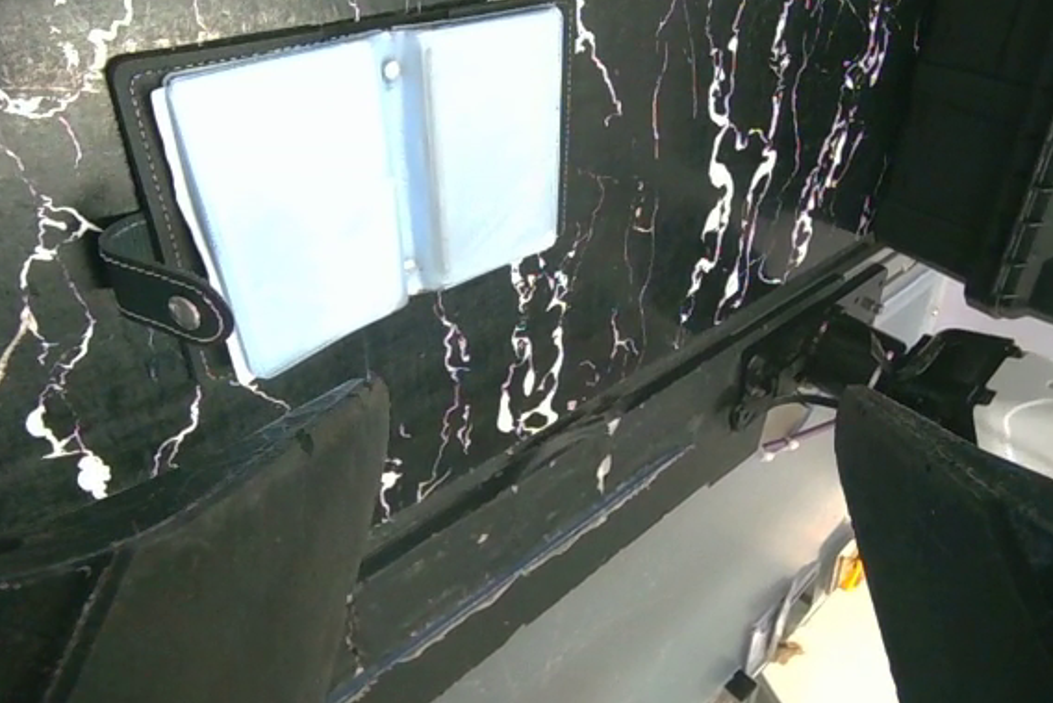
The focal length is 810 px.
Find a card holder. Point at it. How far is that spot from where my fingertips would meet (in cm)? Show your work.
Where the fingertips would meet: at (606, 395), depth: about 14.9 cm
Card holder: at (347, 147), depth: about 24.8 cm
Ahead = object depth - fingertip depth = 24.8 - 14.9 = 9.9 cm
Right of the fingertips: about -8.2 cm
Down from the fingertips: about -6.5 cm
Distance = sqrt(ahead^2 + right^2 + down^2) = sqrt(9.9^2 + (-8.2)^2 + (-6.5)^2) = 14.4 cm
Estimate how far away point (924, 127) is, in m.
0.561
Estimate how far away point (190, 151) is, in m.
0.213
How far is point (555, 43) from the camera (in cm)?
28.9
